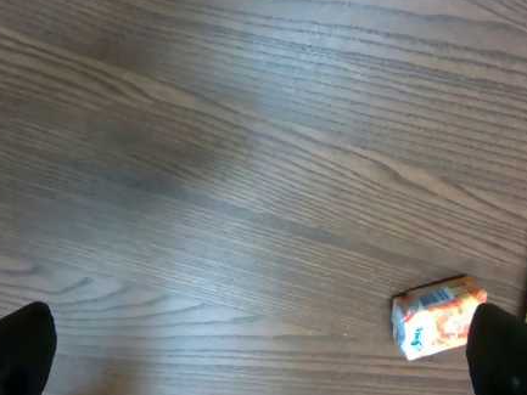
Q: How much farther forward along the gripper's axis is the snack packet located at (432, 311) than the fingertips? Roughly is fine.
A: 17 centimetres
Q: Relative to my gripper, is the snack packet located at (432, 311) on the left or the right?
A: right
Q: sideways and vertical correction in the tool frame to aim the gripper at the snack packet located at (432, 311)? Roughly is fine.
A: right 15 centimetres and down 16 centimetres
